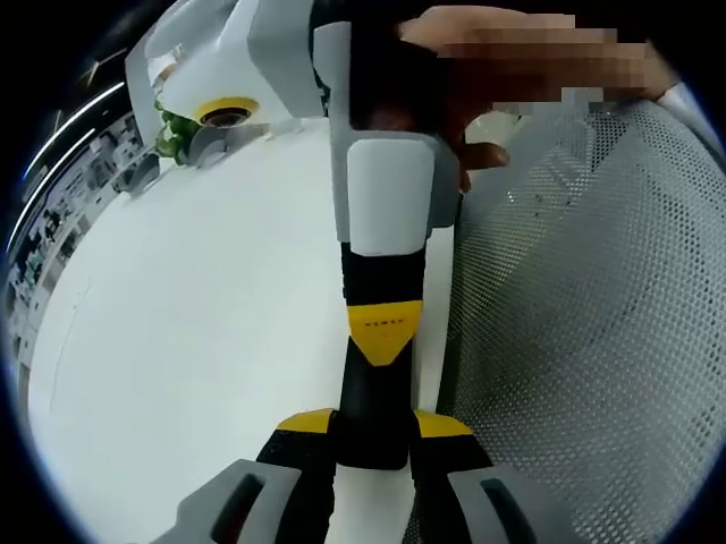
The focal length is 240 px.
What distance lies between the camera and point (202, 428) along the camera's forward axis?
4.24 inches

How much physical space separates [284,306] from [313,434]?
10.4 centimetres

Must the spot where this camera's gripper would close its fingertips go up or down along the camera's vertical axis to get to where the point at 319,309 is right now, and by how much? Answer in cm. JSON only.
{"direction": "up", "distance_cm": 3.7}

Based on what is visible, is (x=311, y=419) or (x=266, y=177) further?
(x=266, y=177)

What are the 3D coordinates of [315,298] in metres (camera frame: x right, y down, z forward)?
(-0.043, 0.006, 0.167)

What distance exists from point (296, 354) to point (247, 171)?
31.9cm

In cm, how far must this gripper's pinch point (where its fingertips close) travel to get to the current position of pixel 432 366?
3.8

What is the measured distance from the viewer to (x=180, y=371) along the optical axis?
130 millimetres

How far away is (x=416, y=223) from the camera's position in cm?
5.9

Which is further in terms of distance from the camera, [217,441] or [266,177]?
[266,177]

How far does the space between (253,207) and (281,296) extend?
0.142m

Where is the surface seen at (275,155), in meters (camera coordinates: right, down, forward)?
(-0.170, -0.228, 0.333)

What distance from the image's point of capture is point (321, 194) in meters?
0.247

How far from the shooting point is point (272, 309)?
0.531 feet

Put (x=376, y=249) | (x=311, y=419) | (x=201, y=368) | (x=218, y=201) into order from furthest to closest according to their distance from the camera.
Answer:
(x=218, y=201)
(x=201, y=368)
(x=311, y=419)
(x=376, y=249)

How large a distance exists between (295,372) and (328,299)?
56 mm

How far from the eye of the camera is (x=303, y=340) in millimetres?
149

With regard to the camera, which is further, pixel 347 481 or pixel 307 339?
pixel 307 339

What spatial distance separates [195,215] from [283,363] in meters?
0.259

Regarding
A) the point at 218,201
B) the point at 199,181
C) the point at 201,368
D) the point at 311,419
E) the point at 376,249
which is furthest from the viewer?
the point at 199,181

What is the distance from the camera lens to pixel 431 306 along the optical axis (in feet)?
0.522

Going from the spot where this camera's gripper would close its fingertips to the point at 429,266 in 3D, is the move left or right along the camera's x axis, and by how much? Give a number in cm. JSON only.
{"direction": "right", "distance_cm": 4.4}

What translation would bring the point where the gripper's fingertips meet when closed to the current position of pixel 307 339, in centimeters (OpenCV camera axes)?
(-4.1, -1.9, 2.5)

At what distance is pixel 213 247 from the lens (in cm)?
20.4

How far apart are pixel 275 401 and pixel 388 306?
0.329ft

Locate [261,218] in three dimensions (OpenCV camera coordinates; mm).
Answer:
(-122, -77, 227)

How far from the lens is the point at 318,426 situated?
85 mm
